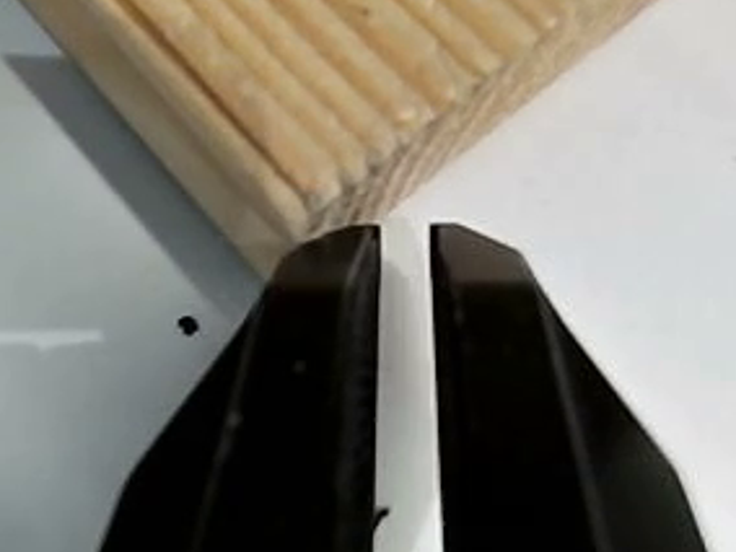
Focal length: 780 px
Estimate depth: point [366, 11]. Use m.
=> 0.098 m
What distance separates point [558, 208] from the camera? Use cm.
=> 11.6 cm
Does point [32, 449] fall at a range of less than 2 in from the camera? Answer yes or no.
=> no
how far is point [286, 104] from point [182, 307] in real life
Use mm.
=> 32 mm
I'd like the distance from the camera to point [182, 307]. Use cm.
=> 10.8 cm
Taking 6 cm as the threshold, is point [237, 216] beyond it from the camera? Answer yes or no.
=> yes
